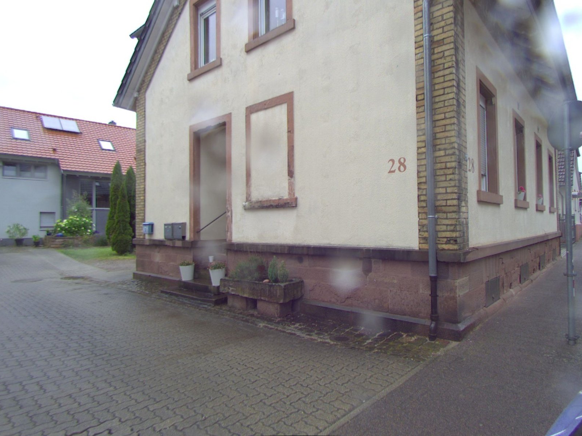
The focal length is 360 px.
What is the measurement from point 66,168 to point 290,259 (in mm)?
23809

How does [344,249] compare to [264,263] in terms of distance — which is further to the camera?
[264,263]

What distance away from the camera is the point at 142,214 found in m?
10.6

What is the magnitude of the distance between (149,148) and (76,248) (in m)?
12.8

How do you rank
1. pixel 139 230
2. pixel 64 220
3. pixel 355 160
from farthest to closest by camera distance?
pixel 64 220 → pixel 139 230 → pixel 355 160

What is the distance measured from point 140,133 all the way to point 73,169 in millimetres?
17322

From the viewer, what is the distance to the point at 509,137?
715cm

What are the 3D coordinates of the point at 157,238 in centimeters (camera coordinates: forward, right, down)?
(1002, -366, 53)

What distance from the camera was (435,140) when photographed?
4.79m

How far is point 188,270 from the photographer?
847cm

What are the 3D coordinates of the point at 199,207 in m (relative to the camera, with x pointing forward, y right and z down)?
(8.93, -2.24, -0.24)

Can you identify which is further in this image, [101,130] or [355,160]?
[101,130]

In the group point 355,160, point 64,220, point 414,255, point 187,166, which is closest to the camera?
point 414,255

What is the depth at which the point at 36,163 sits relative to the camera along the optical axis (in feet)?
82.5

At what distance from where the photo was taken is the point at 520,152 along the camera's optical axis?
848 centimetres

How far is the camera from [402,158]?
517 cm

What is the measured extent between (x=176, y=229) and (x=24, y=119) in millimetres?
26293

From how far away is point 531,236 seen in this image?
8.19m

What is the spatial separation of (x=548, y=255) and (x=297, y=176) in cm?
853

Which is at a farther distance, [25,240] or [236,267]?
[25,240]

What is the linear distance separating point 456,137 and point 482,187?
1296mm

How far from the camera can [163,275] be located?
9695 mm

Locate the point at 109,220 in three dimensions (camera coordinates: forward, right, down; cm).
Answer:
(1756, -870, 13)
